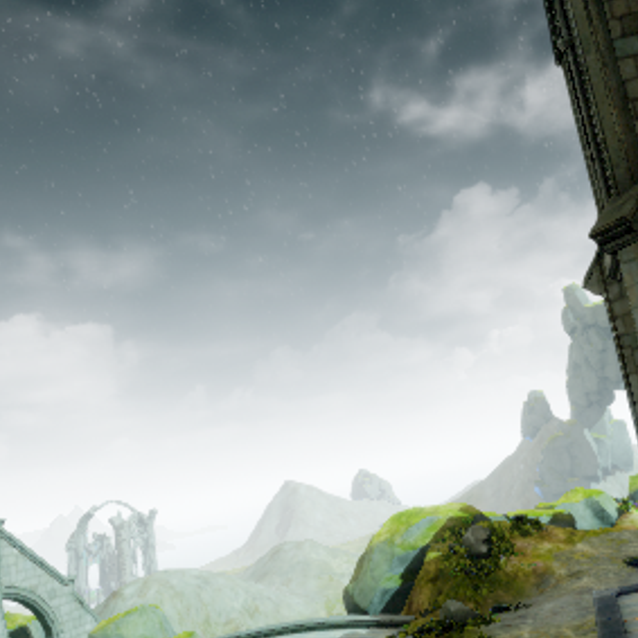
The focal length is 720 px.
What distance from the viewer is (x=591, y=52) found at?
12425mm

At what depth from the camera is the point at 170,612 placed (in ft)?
210

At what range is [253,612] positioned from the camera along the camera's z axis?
65.8 meters

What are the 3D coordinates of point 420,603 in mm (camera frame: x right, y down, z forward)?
(3983, 10382, 26852)

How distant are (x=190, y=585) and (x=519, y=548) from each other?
44.2 meters

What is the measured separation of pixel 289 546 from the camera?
77607 mm

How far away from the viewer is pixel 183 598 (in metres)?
65.1

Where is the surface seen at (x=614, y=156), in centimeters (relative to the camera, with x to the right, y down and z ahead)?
(534, -293, 1205)

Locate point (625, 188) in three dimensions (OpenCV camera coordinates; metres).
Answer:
(5.46, -2.32, 11.86)

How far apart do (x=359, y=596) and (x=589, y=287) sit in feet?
63.8

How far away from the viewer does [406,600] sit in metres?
27.9

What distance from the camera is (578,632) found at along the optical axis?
1963 centimetres

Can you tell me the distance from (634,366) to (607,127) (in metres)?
5.32

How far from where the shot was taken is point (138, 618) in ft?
105

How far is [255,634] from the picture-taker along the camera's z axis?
27.9 m
